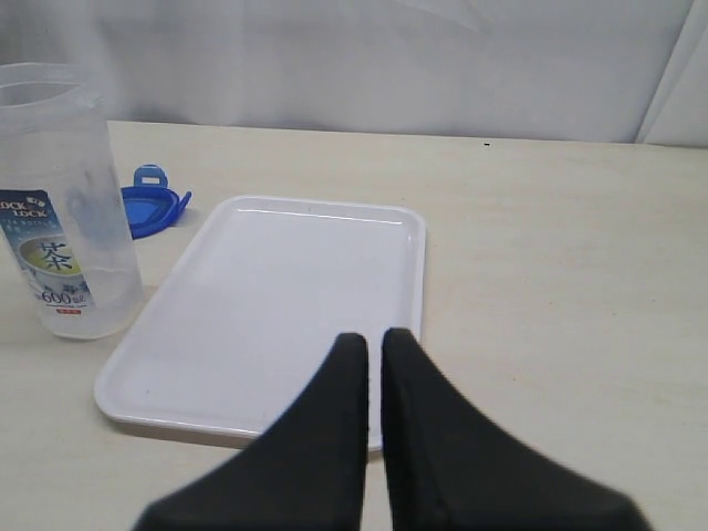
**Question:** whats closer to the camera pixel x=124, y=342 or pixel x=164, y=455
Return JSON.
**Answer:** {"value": "pixel x=164, y=455"}

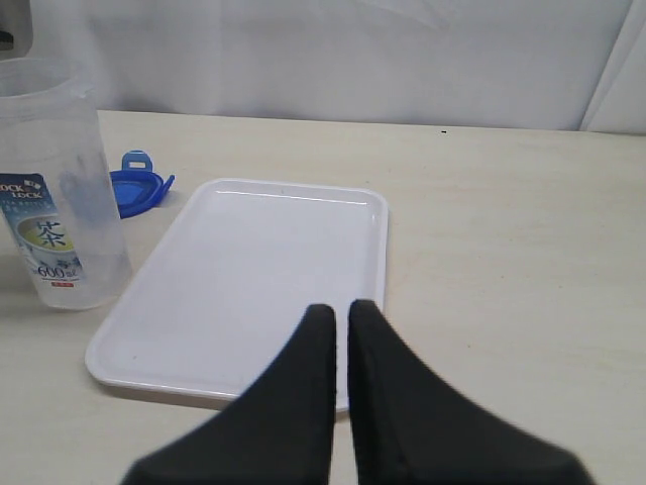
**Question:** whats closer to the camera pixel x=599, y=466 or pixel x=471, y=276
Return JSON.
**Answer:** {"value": "pixel x=599, y=466"}

